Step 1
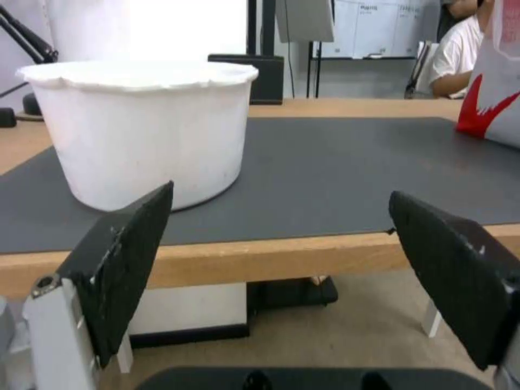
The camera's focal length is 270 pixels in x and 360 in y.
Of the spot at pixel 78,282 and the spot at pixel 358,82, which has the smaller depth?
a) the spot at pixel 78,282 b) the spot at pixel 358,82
a)
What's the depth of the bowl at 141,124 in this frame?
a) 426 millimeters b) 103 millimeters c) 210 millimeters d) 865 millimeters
c)
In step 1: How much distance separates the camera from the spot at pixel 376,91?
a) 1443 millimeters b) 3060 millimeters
b)
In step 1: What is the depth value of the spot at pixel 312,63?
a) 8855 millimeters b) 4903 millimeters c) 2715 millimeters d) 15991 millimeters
c)
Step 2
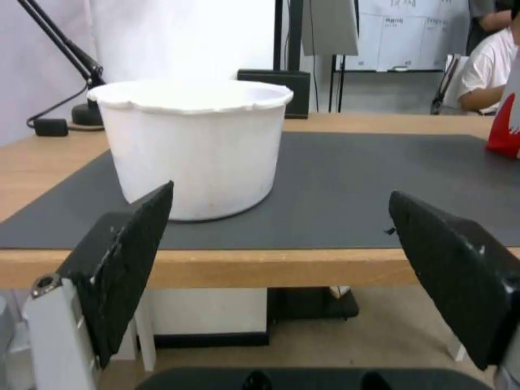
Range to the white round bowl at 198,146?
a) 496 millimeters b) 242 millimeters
b)
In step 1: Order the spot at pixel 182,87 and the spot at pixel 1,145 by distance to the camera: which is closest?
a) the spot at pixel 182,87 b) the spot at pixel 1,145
a)
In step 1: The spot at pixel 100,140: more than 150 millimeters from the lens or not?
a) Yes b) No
a)
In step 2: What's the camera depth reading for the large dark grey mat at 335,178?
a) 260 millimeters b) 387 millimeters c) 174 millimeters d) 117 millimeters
b)
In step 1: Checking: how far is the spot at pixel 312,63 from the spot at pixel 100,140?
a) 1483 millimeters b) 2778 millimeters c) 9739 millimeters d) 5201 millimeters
b)
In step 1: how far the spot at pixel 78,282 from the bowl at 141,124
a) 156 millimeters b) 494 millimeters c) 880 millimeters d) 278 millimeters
a)
